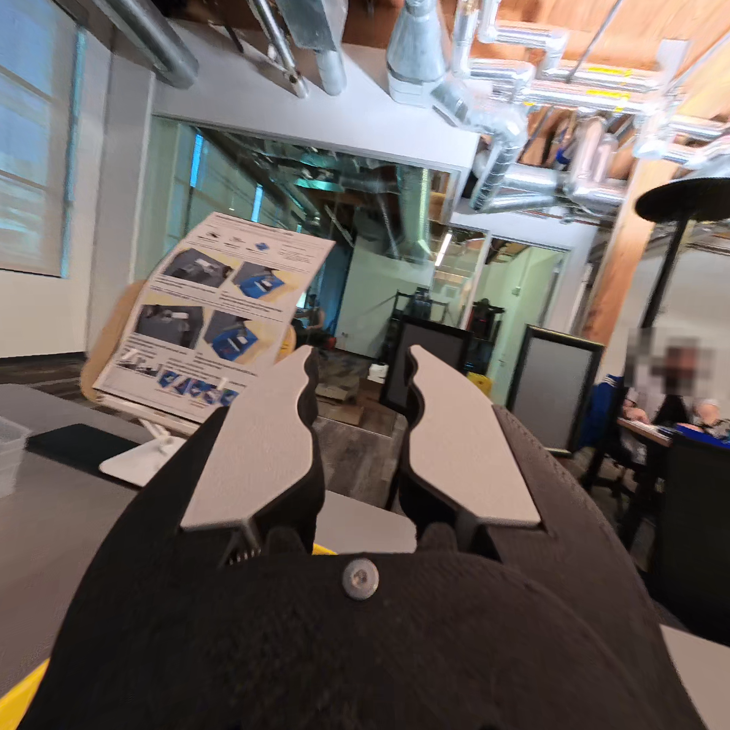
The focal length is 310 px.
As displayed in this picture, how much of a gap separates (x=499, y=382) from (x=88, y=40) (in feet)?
18.72

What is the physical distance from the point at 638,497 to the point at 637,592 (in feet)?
8.38

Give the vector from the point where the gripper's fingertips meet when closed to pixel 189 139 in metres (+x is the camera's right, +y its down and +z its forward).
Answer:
(-2.153, -2.753, 3.607)

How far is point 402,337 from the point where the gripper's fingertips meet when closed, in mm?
854

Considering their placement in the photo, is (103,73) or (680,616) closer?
(680,616)

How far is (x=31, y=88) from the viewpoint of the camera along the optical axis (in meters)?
2.31

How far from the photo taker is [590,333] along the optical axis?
247.8cm

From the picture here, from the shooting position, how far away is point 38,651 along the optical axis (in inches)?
11.37

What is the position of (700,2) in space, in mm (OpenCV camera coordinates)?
(2100, -2269, 1915)

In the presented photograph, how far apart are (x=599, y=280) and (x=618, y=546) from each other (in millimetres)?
3163

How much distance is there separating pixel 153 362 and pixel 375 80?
10.072 ft

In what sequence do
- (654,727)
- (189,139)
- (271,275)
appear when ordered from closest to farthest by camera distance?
(654,727), (271,275), (189,139)

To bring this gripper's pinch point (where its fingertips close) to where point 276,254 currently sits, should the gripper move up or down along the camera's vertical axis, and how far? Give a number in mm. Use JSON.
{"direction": "up", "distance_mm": 213}

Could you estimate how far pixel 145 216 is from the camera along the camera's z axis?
10.177 feet

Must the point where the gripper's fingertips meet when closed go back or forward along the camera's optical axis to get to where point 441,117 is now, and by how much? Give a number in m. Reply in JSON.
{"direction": "forward", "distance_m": 2.310}

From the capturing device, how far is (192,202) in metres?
4.04

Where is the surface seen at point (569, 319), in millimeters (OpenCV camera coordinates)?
(2690, -597, 4024)

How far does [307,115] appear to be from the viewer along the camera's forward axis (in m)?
2.61

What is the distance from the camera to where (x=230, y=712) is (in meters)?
0.04

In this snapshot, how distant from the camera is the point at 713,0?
74.52 inches

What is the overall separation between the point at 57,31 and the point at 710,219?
4493mm

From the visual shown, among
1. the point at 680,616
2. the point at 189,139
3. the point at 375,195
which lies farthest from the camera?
the point at 375,195

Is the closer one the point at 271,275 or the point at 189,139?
the point at 271,275

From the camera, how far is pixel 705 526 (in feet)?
2.56

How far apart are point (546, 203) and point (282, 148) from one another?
9.622 feet

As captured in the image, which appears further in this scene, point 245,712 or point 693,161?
point 693,161

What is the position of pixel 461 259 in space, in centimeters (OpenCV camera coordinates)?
(136.1, -150.1, 434.1)
